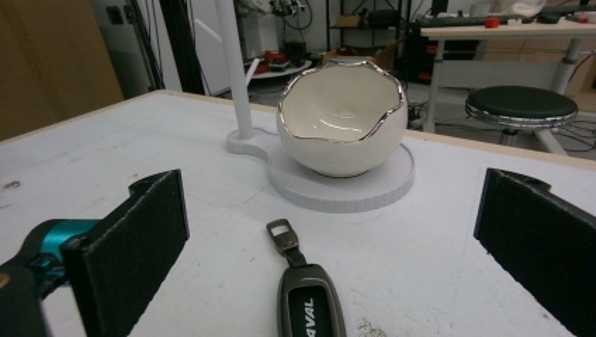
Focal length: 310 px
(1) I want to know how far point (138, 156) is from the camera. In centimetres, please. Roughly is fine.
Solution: 43
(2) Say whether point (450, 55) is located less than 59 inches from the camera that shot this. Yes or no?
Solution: no
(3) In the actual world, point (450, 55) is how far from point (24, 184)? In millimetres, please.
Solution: 2701
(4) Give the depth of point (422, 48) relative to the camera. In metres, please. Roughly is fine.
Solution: 2.57
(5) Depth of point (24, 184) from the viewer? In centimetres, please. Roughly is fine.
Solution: 39
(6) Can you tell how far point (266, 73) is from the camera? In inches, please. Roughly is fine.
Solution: 121
